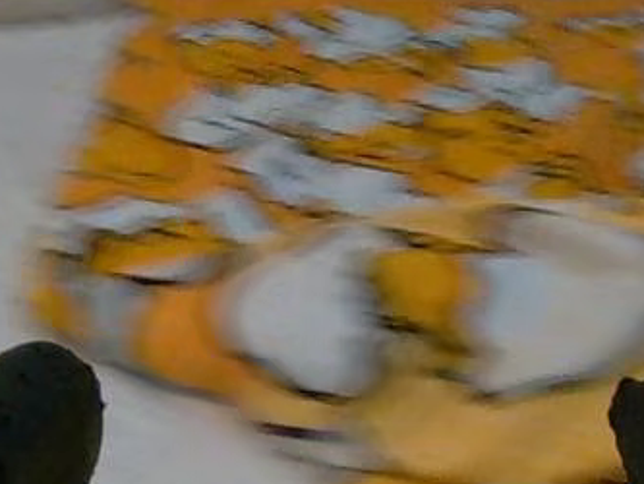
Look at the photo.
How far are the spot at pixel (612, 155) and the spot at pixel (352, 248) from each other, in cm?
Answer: About 31 centimetres, straight-line.
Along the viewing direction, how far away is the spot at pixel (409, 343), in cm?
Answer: Depth: 35 centimetres.
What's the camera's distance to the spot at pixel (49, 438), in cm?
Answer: Depth: 8 centimetres.
